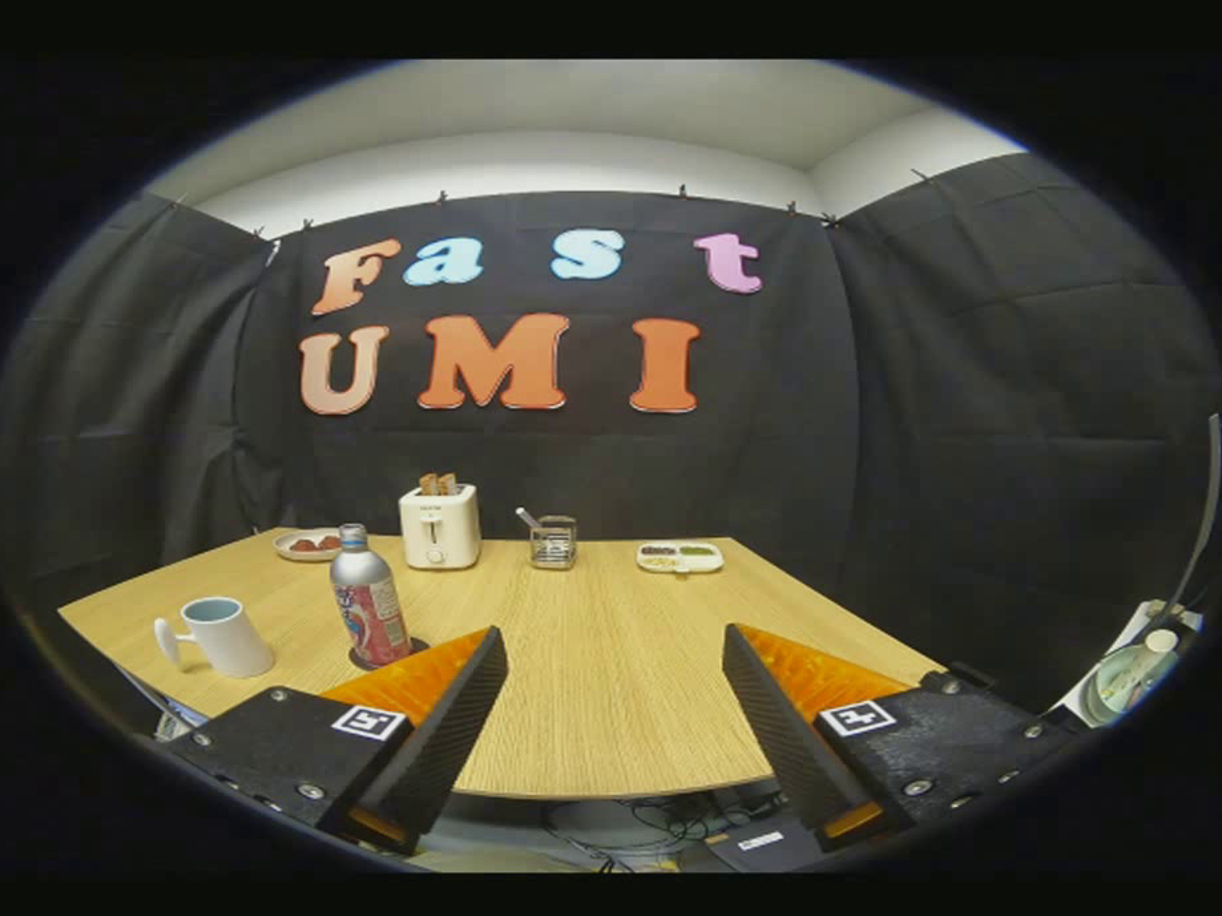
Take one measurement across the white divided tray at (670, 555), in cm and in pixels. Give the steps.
Actual size ≈ 16.9 cm
Edge pixels: (636, 557), (722, 557)
Apparent size = 722 − 636 = 86 px
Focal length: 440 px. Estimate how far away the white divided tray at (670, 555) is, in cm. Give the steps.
Distance from the camera = focal length × actual size / apparent size = 440 × 16.9 / 86 = 86.5 cm
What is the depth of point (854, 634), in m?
0.47
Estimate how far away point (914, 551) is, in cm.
78.6
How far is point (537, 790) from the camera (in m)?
0.24
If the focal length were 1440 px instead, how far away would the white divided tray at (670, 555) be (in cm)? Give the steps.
Distance from the camera = focal length × actual size / apparent size = 1440 × 16.9 / 86 = 283.0 cm
